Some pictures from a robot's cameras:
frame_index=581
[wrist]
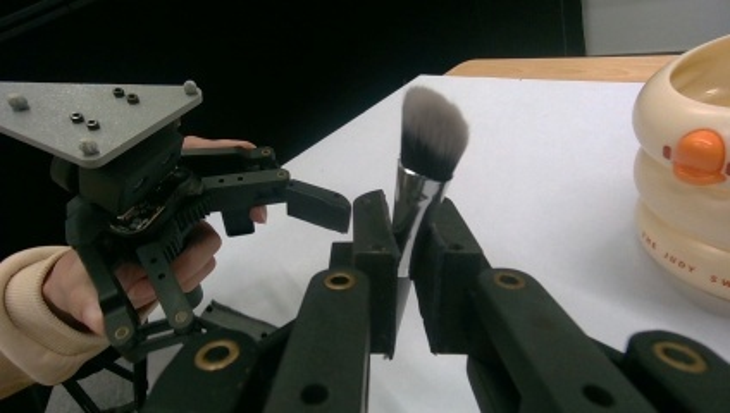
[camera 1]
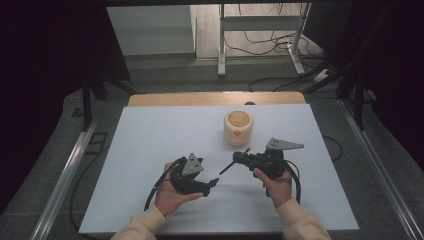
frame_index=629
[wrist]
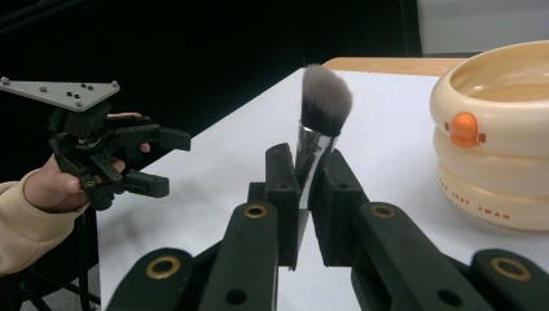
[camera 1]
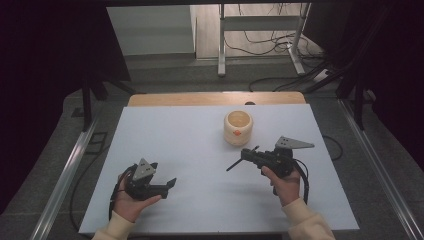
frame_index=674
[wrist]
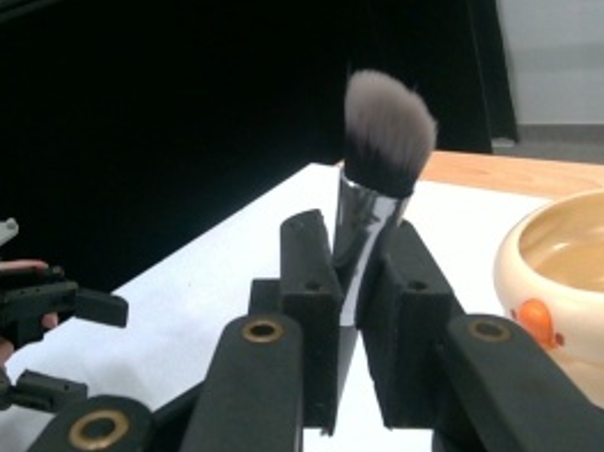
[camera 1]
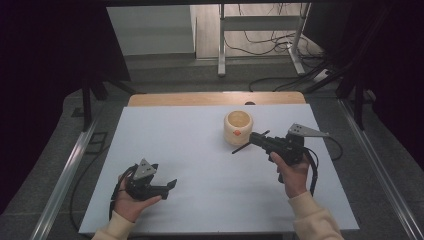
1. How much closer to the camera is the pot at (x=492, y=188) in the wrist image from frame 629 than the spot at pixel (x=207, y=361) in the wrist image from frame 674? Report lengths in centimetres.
22.4 centimetres.
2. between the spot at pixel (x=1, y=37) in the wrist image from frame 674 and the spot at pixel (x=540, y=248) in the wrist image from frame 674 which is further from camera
The spot at pixel (x=1, y=37) in the wrist image from frame 674.
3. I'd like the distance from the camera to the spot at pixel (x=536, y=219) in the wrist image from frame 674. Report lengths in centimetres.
25.1 centimetres.
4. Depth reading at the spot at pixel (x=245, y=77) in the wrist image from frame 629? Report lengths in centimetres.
128.9 centimetres.
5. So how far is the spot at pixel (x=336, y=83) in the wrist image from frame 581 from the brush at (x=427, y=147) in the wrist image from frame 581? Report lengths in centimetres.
124.3 centimetres.
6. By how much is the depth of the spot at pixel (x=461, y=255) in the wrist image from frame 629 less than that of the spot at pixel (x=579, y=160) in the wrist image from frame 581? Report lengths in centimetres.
10.3 centimetres.
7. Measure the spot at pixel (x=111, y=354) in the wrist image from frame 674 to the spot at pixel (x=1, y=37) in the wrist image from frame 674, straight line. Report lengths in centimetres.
84.8 centimetres.
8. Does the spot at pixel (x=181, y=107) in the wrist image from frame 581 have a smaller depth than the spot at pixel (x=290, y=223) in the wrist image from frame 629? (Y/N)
N.
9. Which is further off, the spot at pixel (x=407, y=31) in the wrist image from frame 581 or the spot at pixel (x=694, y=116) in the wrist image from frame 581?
The spot at pixel (x=407, y=31) in the wrist image from frame 581.
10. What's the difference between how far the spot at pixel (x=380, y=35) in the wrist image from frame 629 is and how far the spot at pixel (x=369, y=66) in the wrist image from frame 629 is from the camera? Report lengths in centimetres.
76.3 centimetres.
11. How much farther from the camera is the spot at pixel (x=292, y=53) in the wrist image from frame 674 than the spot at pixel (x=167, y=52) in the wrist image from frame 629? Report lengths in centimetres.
31.2 centimetres.
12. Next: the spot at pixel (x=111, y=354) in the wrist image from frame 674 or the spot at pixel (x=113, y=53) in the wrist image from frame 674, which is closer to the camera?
The spot at pixel (x=111, y=354) in the wrist image from frame 674.
